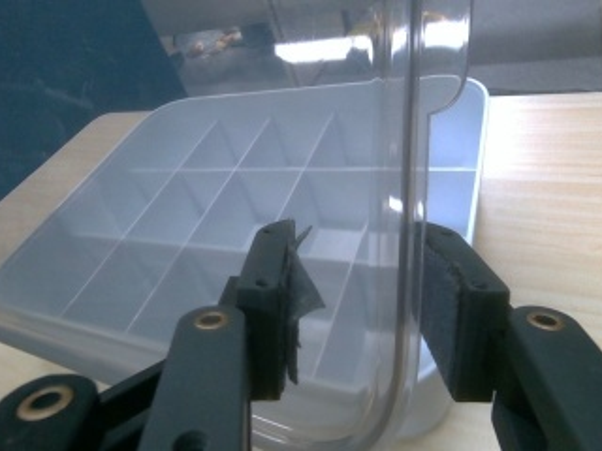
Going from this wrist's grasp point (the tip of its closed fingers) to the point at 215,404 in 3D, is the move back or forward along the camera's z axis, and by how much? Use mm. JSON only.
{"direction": "back", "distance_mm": 59}

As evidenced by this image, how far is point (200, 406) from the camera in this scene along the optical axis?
0.05 meters

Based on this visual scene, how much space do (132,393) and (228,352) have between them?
18 mm

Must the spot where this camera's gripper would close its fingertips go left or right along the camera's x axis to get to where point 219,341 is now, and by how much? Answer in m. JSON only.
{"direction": "left", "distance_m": 0.026}

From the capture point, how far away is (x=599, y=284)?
0.24m

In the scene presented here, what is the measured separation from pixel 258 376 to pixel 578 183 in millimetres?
305

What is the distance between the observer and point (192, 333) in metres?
0.07

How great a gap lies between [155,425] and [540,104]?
0.41m

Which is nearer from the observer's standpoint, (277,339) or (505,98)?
(277,339)

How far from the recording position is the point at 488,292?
7.3 cm

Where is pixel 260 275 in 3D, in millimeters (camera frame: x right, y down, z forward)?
(-8, 10, 80)

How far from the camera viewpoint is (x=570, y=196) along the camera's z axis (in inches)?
11.23

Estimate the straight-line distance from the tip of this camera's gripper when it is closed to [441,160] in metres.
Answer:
0.24

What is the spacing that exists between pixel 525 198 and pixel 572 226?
0.125 ft

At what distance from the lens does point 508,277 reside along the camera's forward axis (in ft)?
0.85

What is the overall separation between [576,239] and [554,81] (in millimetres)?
1343

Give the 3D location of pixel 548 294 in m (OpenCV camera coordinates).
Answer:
(0.151, 0.042, 0.244)

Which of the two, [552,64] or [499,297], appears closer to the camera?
[499,297]

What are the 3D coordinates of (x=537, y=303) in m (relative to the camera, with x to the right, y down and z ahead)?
(0.143, 0.047, 0.241)

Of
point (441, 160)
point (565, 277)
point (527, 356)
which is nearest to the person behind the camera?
point (527, 356)

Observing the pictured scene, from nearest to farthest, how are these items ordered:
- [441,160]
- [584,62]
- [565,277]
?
[565,277] → [441,160] → [584,62]

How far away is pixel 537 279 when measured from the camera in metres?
0.25

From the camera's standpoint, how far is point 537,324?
0.227ft

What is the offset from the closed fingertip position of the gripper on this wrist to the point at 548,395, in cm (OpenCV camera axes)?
(2.1, 1.7, -5.8)

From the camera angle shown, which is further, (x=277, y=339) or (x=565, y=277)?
(x=565, y=277)

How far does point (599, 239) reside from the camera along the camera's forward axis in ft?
0.84

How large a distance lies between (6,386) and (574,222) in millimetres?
437
